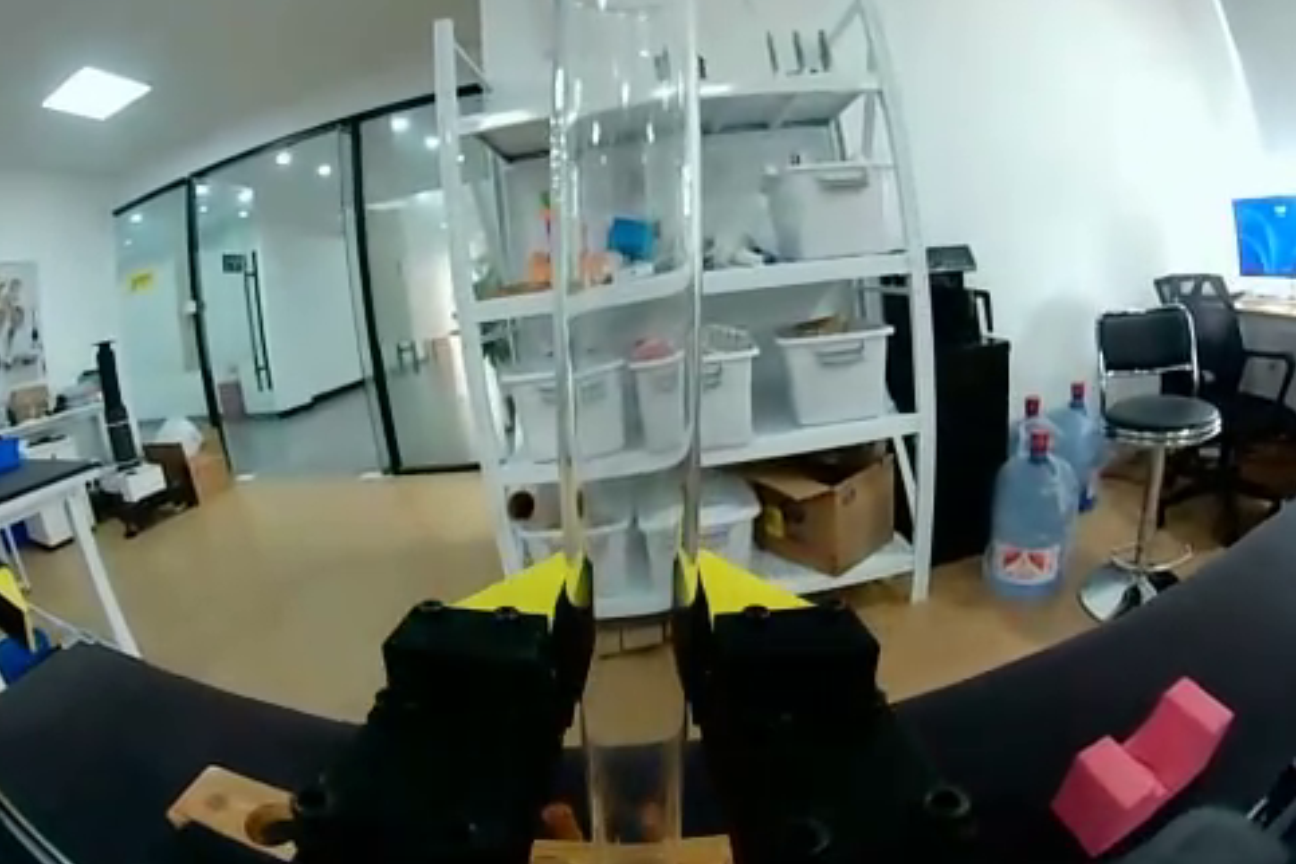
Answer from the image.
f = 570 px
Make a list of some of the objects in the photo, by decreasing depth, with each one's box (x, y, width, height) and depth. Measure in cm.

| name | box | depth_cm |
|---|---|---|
| cardboard box | [145, 440, 88, 64] | 275.6 |
| blue water jug | [1046, 381, 59, 131] | 154.3 |
| white plastic storage bin | [636, 472, 123, 132] | 144.9 |
| white metal shelf | [459, 75, 421, 86] | 139.9 |
| cardboard box | [743, 445, 151, 129] | 137.0 |
| white plastic storage bin | [775, 325, 119, 102] | 135.9 |
| white metal shelf | [499, 400, 419, 86] | 135.4 |
| white plastic storage bin | [767, 161, 127, 99] | 130.2 |
| white metal shelf | [475, 252, 432, 70] | 130.1 |
| blue water jug | [985, 429, 94, 172] | 122.7 |

